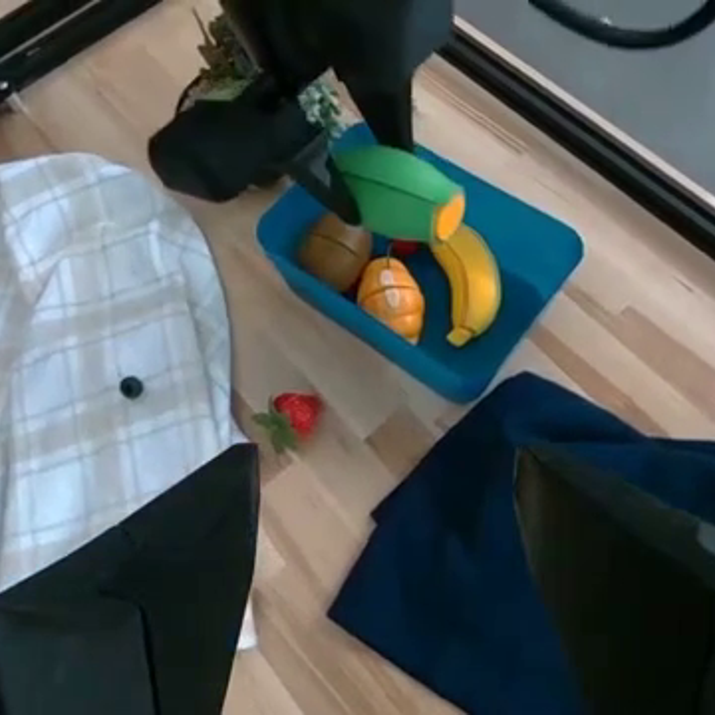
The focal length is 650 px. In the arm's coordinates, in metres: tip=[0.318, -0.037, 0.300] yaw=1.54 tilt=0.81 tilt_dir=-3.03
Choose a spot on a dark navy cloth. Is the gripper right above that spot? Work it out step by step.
Dark navy cloth: pixel (437, 604)
Spot straight below the gripper: (427, 606)
Gap right in the picture ≈ 0.007 m
Gap up in the picture ≈ 0.001 m
Picture right, in the arm's axes = (cos(yaw), sin(yaw)) = (cos(1.54), sin(1.54)) = (0.031, 1.000)
Picture up, in the arm's axes = (-sin(yaw), cos(yaw)) = (-1.000, 0.031)
Move = gap right × picture right + gap up × picture up = 0.007 × (0.031, 1.000) + 0.001 × (-1.000, 0.031) = (-0.001, 0.007) m
Goal = tip + move = (0.318, -0.037) + (-0.001, 0.007) = (0.317, -0.030) m
Distance to move = √((-0.001)² + 0.007²) = 0.007 m
Lined up (within 0.02 m)? 0.007 < 0.02, so yes
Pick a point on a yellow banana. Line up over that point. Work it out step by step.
Yellow banana: pixel (465, 257)
Spot straight below the gripper: (427, 606)
Gap right in the picture ≈ 0.039 m
Gap up in the picture ≈ 0.222 m
Picture right, in the arm's axes = (cos(yaw), sin(yaw)) = (cos(1.54), sin(1.54)) = (0.031, 1.000)
Picture up, in the arm's axes = (-sin(yaw), cos(yaw)) = (-1.000, 0.031)
Move = gap right × picture right + gap up × picture up = 0.039 × (0.031, 1.000) + 0.222 × (-1.000, 0.031) = (-0.221, 0.046) m
Goal = tip + move = (0.318, -0.037) + (-0.221, 0.046) = (0.097, 0.009) m
Distance to move = √((-0.221)² + 0.046²) = 0.226 m
Already lined up (within 0.02 m)? 0.226 ≥ 0.02, so no
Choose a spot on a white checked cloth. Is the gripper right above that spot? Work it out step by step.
White checked cloth: pixel (72, 296)
Spot straight below the gripper: (427, 606)
Gap right in the picture ≈ -0.247 m
Gap up in the picture ≈ 0.213 m
Picture right, in the arm's axes = (cos(yaw), sin(yaw)) = (cos(1.54), sin(1.54)) = (0.031, 1.000)
Picture up, in the arm's axes = (-sin(yaw), cos(yaw)) = (-1.000, 0.031)
Move = gap right × picture right + gap up × picture up = -0.247 × (0.031, 1.000) + 0.213 × (-1.000, 0.031) = (-0.221, -0.240) m
Goal = tip + move = (0.318, -0.037) + (-0.221, -0.240) = (0.097, -0.277) m
Distance to move = √((-0.221)² + (-0.240)²) = 0.326 m
Lined up (within 0.02 m)? 0.326 ≥ 0.02, so no
